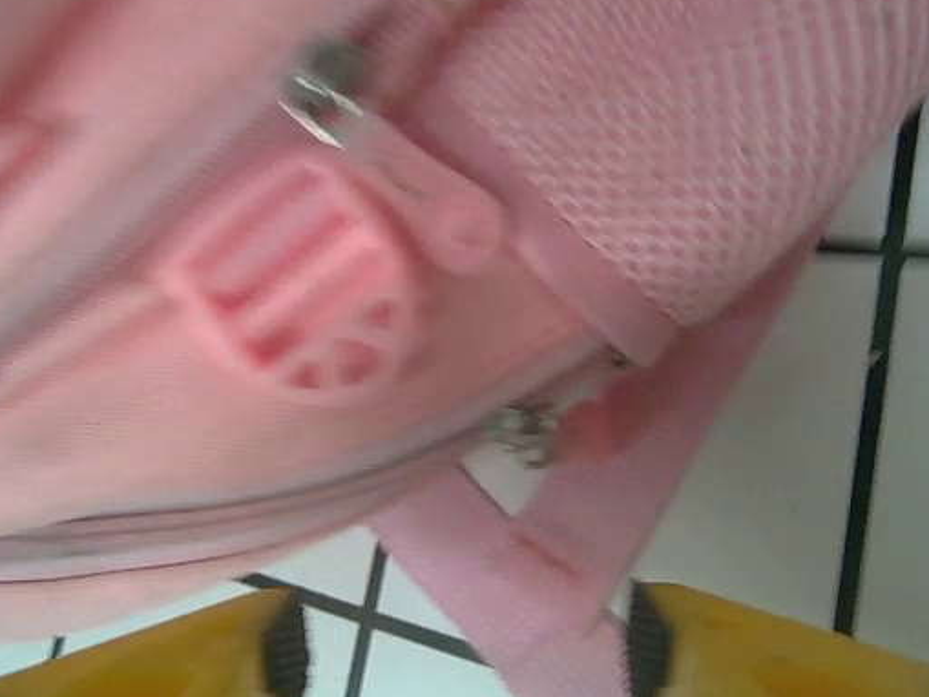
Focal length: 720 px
Sideways, where's the strap located at (542,592) compared to the fingertips, in cm? Answer in JSON. Count left as positive.

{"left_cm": -1.8}

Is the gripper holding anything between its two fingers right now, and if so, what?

Nothing gripped between them

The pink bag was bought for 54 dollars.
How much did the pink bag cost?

54 dollars

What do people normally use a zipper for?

Opening and closing bags or clothes

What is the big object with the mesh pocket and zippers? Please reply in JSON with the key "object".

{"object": "backpack"}

